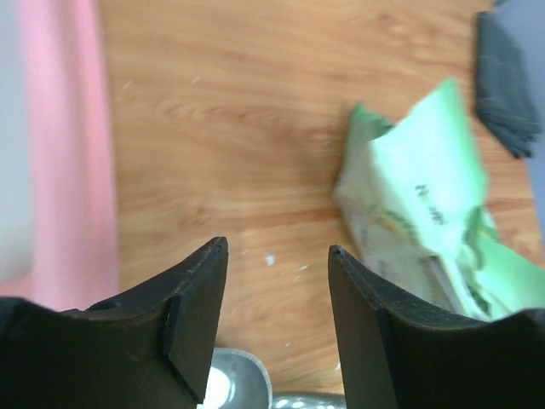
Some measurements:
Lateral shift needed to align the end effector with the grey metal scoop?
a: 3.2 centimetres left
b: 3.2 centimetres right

a

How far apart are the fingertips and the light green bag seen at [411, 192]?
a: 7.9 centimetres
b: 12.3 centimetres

b

